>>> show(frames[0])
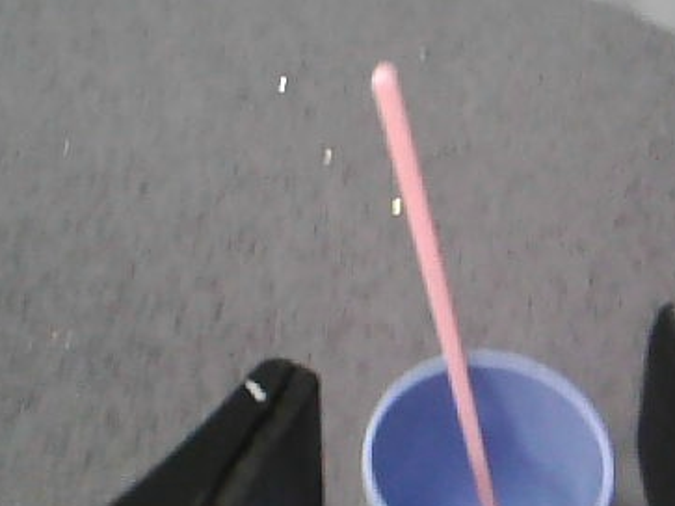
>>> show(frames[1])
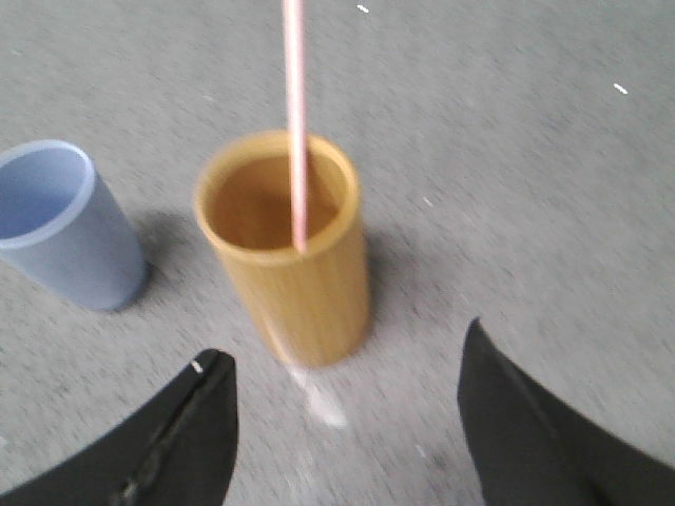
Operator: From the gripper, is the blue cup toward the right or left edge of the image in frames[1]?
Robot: Left
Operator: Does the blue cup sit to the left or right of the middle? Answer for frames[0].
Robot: Right
